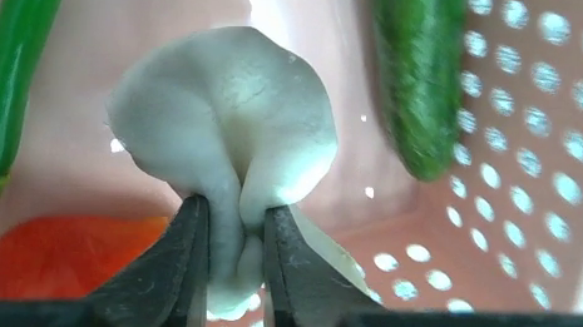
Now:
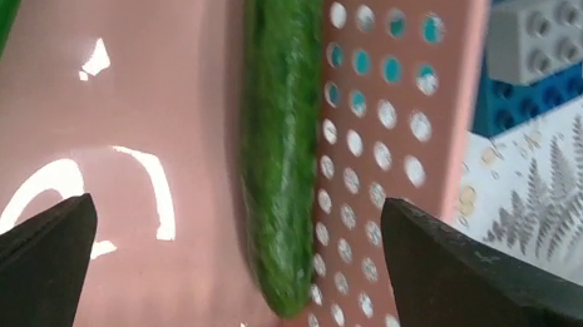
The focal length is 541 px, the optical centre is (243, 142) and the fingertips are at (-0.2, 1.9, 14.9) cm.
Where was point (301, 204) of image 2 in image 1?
[449, 49]
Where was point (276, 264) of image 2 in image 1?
[417, 121]
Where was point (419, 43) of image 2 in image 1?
out of view
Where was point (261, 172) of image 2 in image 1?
[399, 10]
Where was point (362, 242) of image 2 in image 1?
[527, 89]
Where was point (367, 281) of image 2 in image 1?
[533, 136]
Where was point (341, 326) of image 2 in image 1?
[494, 187]
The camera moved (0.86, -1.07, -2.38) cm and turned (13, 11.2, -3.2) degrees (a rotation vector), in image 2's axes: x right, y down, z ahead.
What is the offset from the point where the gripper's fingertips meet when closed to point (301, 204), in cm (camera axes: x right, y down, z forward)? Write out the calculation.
Match in image 1: (449, 49)
Lens distortion: small
With the camera's turn undone = (449, 49) rotated by (-13, -11.2, 3.2) degrees = (334, 183)
Parallax in x = 334 - 301 = 33 px
Pixels from centre = 334 - 243 = 91 px
Depth = (focal length * move right - pixels from centre * move ahead) / parallax = (541 * 0.86 - 91 * (-2.38)) / 33 = (465.26 - (-216.58)) / 33 = 681.84 / 33 = 20.7 cm
Right of the camera = (x - centre x) * depth / focal length = (301 - 243) * 20.7 / 541 = 2.2 cm
Down from the camera = (y - centre y) * depth / focal length = (204 - 142) * 20.7 / 541 = 2.4 cm
From the fingertips = (right, down, depth) - fingertips = (2.2, 2.4, 20.7) - (-0.2, 1.9, 14.9) = (2.4, 0.5, 5.8) cm
Between the fingers? no
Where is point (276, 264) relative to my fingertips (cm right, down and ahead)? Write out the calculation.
Match in image 1: (417, 121)
Lens distortion: small
With the camera's turn undone = (417, 121) rotated by (-13, -11.2, 3.2) degrees = (305, 250)
Parallax in x = 305 - 276 = 29 px
Pixels from centre = 305 - 243 = 62 px
Depth = (focal length * move right - pixels from centre * move ahead) / parallax = (541 * 0.86 - 62 * (-2.38)) / 29 = (465.26 - (-147.56)) / 29 = 612.82 / 29 = 21.1 cm
Right of the camera = (x - centre x) * depth / focal length = (276 - 243) * 21.1 / 541 = 1.3 cm
Down from the camera = (y - centre y) * depth / focal length = (264 - 142) * 21.1 / 541 = 4.8 cm
From the fingertips = (right, down, depth) - fingertips = (1.3, 4.8, 21.1) - (-0.2, 1.9, 14.9) = (1.5, 2.9, 6.2) cm
Between the fingers? no
